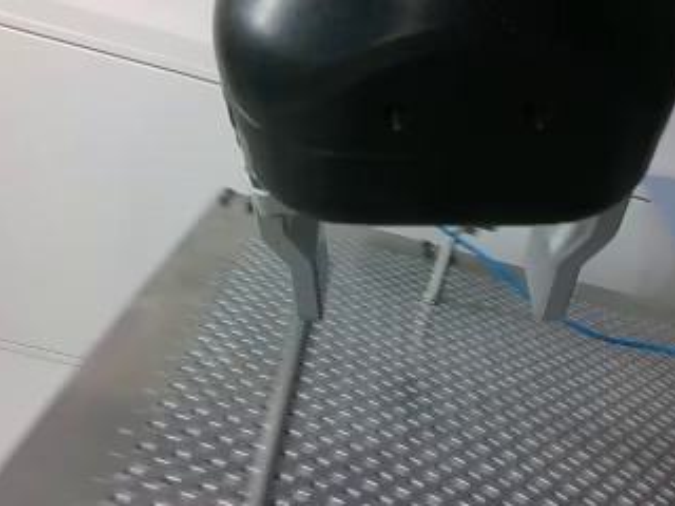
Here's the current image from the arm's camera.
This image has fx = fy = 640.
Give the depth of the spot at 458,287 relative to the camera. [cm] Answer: roughly 68.2 cm
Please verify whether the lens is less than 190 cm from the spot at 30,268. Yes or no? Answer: yes
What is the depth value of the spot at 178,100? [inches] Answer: roughly 46.8 in
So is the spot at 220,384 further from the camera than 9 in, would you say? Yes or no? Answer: yes
